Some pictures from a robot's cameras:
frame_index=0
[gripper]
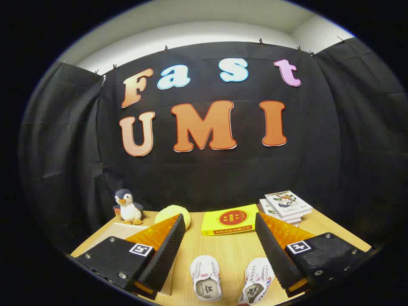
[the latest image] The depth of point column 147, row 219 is 25.7 in.
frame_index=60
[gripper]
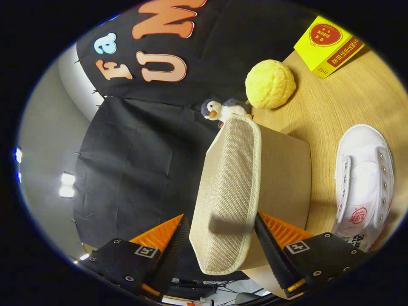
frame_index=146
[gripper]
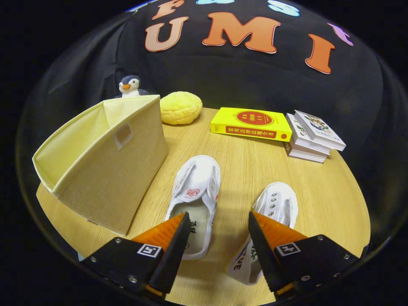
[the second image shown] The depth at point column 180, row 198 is 36.5 in.
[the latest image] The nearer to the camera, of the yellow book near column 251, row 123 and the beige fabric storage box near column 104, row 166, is the beige fabric storage box.
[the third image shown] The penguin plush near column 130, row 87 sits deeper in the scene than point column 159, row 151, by 6.1 in.
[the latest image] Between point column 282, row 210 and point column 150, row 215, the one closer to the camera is point column 282, row 210.
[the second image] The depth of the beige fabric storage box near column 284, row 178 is 6.8 in.
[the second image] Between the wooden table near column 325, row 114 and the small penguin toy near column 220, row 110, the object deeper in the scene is the small penguin toy.
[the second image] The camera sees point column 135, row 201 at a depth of 34.5 in.
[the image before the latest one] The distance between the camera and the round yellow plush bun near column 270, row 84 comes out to 10.6 in.
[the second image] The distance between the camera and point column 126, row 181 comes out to 35.6 in.
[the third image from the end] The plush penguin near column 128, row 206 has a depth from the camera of 23.3 in.
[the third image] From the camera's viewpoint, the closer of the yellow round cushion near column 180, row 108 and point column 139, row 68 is the yellow round cushion near column 180, row 108.
